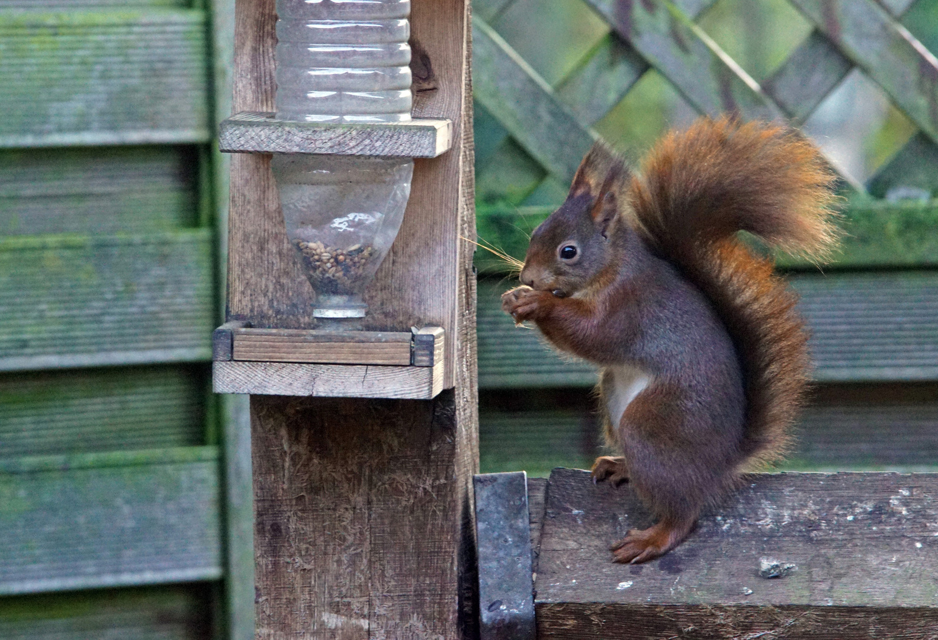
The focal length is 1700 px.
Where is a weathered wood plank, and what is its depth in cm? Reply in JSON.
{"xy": [335, 136], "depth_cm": 74.8}
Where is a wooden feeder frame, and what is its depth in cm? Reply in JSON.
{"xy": [330, 348], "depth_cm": 75.8}
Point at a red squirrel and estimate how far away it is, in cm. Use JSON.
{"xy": [682, 309], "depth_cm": 91.5}
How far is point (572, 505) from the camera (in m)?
0.853
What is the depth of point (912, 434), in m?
1.206
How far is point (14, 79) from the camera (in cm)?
116.7
